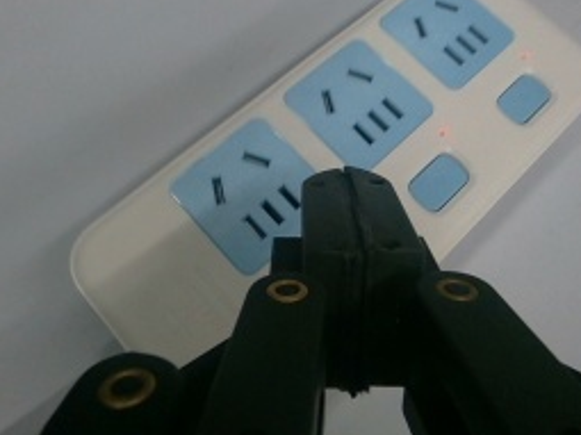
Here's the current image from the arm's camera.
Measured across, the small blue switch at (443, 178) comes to 1 cm.
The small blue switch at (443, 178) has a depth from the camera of 14 cm.
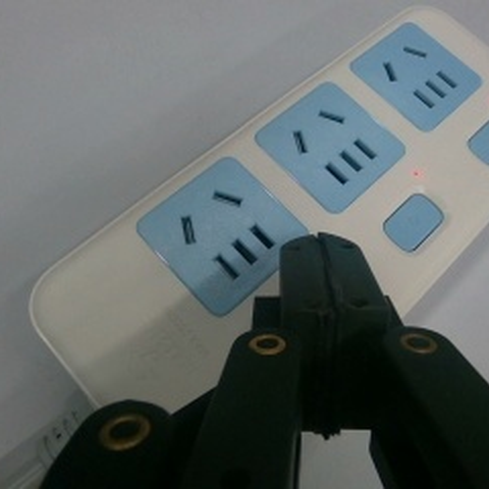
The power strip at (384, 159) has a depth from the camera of 13 cm.
